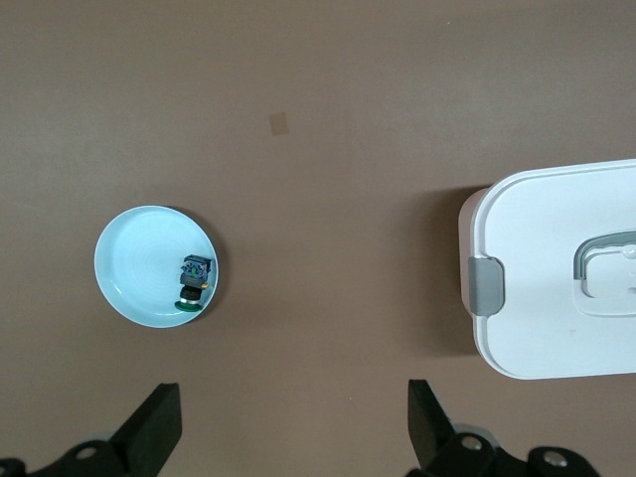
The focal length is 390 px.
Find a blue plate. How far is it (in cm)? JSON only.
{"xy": [134, 269], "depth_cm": 58.4}
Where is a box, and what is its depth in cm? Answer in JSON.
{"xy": [556, 273], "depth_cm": 40.9}
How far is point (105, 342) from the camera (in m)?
0.610
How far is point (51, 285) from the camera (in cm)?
59.7
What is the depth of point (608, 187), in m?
0.393
